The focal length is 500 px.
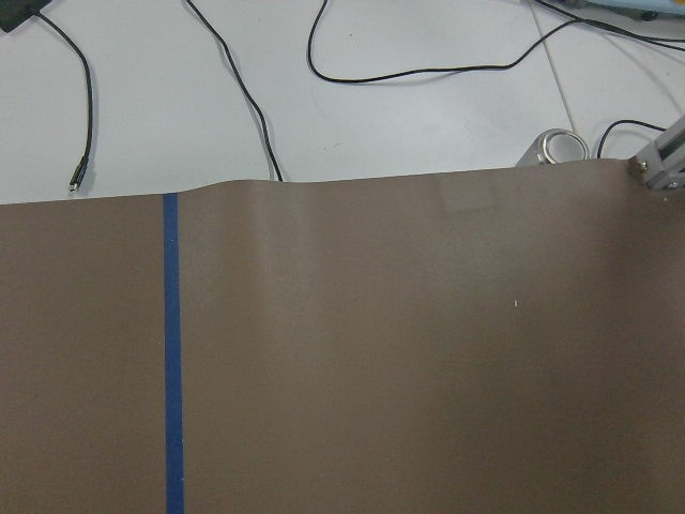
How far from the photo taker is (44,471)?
0.961 ft

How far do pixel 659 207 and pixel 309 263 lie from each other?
28.2cm

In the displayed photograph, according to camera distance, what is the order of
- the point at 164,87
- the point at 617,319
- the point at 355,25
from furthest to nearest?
1. the point at 355,25
2. the point at 164,87
3. the point at 617,319

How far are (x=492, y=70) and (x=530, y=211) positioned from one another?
259 mm

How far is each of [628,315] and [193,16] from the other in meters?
0.524

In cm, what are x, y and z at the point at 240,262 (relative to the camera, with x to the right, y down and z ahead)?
(-7.1, 0.3, 34.7)

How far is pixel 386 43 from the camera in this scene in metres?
0.567

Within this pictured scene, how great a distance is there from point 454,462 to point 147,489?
0.189m

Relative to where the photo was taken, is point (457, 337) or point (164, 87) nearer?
point (457, 337)

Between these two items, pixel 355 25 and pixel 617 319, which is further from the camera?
pixel 355 25

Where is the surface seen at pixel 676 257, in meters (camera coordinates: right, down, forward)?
(0.257, -0.001, 0.381)

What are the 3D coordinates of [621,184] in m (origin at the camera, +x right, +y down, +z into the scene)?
(0.223, -0.060, 0.397)

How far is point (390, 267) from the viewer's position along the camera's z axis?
357 millimetres

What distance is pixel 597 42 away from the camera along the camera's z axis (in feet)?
1.956

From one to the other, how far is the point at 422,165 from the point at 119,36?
35.4 cm

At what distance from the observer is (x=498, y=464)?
1.043 feet

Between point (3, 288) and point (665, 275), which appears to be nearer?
point (3, 288)

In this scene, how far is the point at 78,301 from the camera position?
12.92 inches

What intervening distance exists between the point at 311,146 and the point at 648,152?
29.9 cm

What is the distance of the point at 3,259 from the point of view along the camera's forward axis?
0.333m

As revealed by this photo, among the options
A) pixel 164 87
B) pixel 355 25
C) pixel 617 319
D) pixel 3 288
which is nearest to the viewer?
pixel 3 288

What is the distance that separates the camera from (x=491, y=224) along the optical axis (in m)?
0.376

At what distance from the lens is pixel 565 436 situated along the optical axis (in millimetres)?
328
